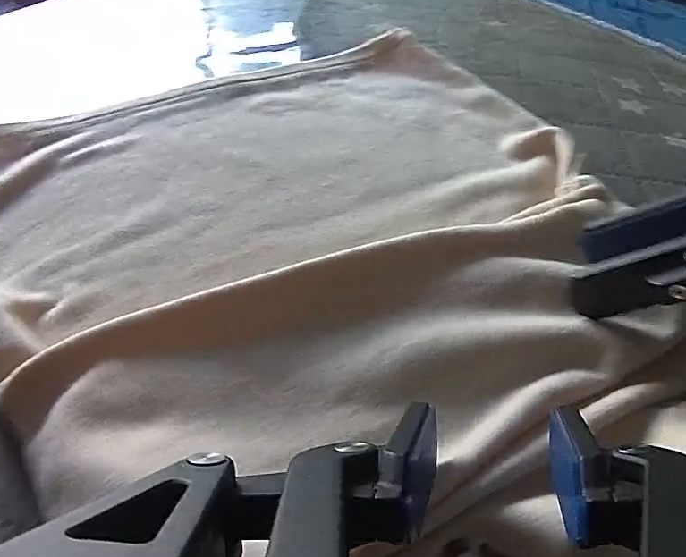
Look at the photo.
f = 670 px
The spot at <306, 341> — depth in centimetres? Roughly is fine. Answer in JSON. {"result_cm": 20}
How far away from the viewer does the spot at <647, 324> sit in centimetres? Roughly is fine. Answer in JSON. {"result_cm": 20}
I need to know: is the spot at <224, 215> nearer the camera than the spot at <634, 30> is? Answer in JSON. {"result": true}
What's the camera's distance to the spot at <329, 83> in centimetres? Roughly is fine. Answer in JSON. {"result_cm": 38}
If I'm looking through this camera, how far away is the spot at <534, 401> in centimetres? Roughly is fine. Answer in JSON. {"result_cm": 18}
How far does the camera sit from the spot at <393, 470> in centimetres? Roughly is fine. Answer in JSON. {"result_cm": 11}
